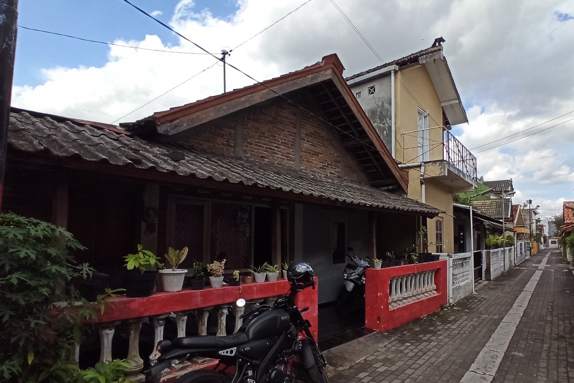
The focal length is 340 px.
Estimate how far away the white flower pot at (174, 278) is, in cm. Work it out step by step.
Opposite edges: (158, 271), (187, 271)
Physical size ≈ 28.6 cm
Apparent size = 187 - 158 = 29 px
Distance = focal length × physical size / apparent size = 340 × 28.6 / 29 = 335.3 cm
